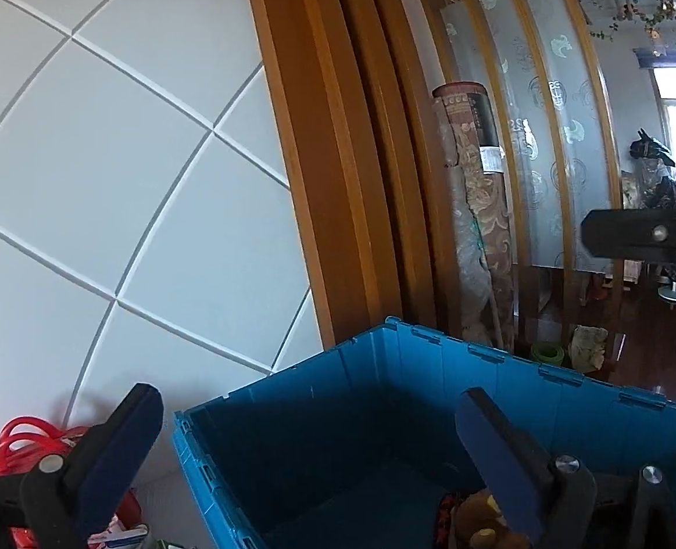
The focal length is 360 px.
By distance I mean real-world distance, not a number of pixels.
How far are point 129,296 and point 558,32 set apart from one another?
160.3cm

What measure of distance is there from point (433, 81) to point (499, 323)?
962 millimetres

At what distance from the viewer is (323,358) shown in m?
0.565

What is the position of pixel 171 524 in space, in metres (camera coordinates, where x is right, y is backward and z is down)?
(-0.322, -0.530, 0.503)

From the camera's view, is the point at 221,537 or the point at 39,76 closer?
the point at 221,537

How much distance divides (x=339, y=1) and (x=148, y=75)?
50.5 cm

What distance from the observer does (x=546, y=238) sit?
128.3cm

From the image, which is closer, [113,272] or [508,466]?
[508,466]

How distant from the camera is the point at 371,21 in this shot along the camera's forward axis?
80.0cm

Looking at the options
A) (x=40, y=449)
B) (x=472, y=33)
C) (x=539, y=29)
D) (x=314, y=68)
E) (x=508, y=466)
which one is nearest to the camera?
(x=508, y=466)

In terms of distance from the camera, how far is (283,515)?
1.751 ft

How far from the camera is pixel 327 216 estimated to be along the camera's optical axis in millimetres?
799

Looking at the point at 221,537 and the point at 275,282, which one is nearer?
the point at 221,537

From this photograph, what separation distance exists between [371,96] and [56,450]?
3.428 feet

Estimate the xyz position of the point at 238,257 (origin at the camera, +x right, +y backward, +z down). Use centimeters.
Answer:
(-22.4, -78.8, -3.9)

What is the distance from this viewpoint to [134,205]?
2.059 feet

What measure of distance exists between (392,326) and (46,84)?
84.3 centimetres

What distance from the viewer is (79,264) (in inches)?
22.15

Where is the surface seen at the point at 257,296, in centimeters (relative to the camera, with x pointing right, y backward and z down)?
(-18.8, -82.6, 5.2)

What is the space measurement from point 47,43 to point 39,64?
0.181 ft

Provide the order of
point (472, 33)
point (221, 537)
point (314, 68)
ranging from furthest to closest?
point (472, 33) → point (314, 68) → point (221, 537)

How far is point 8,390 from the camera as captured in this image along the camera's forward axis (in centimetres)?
45.6

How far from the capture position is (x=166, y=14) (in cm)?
59.7
